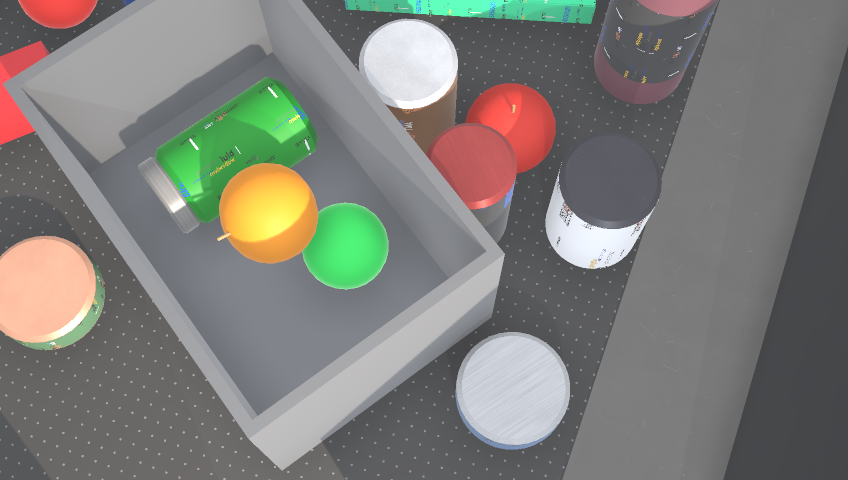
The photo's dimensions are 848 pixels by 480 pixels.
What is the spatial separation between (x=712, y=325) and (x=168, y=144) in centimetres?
94.9

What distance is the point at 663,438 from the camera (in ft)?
5.098

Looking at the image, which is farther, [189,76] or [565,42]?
[565,42]

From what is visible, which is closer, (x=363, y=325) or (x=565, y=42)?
(x=363, y=325)

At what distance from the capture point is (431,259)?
92.2cm

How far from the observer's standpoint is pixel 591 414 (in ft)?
5.132

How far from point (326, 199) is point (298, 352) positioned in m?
0.128

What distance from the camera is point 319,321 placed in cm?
90.7

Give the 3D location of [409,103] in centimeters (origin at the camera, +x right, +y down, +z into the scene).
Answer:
(-1.1, -10.0, 84.8)

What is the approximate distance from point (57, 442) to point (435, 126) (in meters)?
0.377

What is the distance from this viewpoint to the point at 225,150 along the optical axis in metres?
0.877

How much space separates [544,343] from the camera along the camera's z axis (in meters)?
0.871

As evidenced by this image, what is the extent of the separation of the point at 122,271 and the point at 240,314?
4.06 inches

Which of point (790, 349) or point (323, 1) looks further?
point (790, 349)

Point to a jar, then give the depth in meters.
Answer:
[228,150], 0.878 meters

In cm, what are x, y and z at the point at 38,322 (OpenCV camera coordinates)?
(-29.2, 6.2, 87.5)

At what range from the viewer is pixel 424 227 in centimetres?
87.7

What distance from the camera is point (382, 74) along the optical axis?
2.802 ft
